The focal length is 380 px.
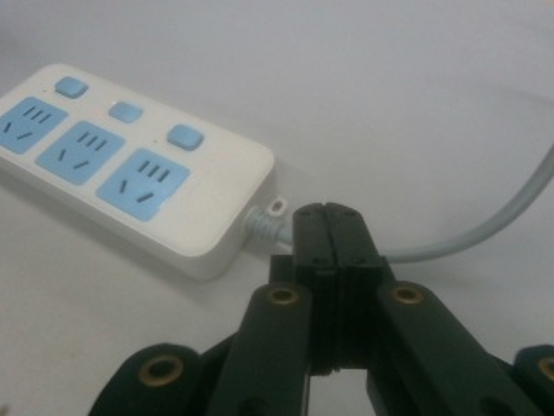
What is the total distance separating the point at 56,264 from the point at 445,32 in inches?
12.24

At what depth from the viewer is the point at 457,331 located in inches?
2.39

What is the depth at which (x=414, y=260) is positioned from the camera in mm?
175

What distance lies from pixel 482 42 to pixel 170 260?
0.906 ft

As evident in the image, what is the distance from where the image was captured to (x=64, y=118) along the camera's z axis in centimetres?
21.0

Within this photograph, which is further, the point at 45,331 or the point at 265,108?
the point at 265,108

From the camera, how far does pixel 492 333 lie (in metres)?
0.17

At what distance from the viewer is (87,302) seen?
0.18m

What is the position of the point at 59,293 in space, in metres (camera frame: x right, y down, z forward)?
(-0.107, 0.042, 0.188)

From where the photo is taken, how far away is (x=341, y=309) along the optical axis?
0.08m

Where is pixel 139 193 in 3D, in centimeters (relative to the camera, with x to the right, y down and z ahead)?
(-6.5, -0.7, 18.1)

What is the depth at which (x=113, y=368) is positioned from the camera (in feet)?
0.55

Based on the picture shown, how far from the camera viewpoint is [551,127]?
235 millimetres

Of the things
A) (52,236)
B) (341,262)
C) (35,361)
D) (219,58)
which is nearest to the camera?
(341,262)

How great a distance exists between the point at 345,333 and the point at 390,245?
124 mm

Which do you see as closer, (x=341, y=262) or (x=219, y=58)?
(x=341, y=262)

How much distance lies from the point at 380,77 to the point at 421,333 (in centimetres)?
23.7

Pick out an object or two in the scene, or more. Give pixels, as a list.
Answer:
- grey cable [547,163]
